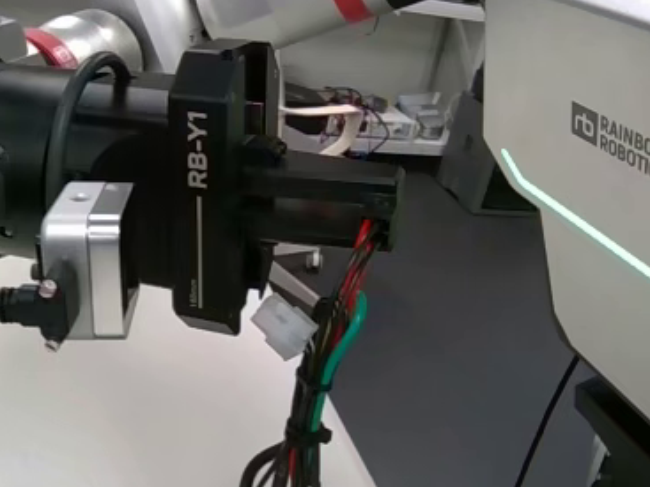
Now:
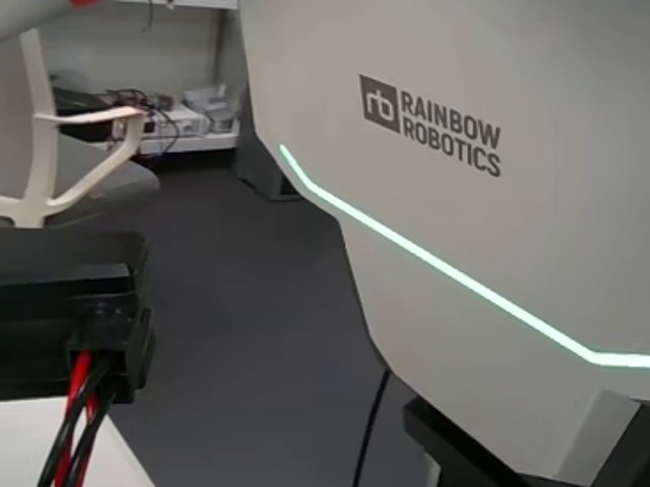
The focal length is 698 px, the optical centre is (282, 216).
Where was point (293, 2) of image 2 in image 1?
[528, 45]
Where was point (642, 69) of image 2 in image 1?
out of view
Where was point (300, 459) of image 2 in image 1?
[465, 463]
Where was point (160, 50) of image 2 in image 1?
[380, 52]
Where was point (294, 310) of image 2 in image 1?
[480, 321]
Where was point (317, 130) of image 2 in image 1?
[534, 139]
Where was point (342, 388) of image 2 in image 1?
[518, 405]
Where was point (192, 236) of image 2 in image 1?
hidden
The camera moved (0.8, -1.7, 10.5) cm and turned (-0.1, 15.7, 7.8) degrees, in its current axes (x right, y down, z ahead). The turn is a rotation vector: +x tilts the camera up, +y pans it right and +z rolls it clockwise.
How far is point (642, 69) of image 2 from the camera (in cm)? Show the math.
In image 1: out of view, so can't triangulate
Depth ≈ 14.4 cm
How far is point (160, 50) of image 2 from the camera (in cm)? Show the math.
In image 1: (380, 52)
Lens distortion: small
With the camera's turn undone = (380, 52) rotated by (0.1, -15.7, -7.8) degrees = (165, 51)
Disparity in x = 165 - 160 = 5 px, too small to triangulate
Depth ≈ 344.1 cm
